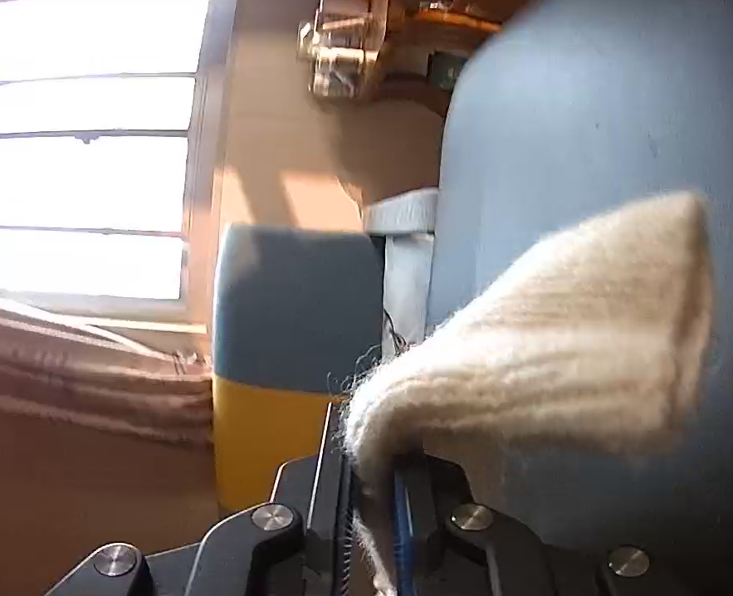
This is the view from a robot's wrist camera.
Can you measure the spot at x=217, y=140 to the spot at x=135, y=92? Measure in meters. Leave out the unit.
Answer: 0.34
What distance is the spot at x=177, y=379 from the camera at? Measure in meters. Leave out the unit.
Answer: 1.28
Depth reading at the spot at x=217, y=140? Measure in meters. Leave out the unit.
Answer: 1.36
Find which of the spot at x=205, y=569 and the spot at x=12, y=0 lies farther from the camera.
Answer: spot at x=12, y=0
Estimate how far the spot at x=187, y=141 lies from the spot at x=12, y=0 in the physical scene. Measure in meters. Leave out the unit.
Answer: 0.94
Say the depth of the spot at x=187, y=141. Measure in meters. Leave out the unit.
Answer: 1.39
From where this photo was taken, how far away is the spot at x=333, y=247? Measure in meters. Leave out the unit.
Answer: 1.14
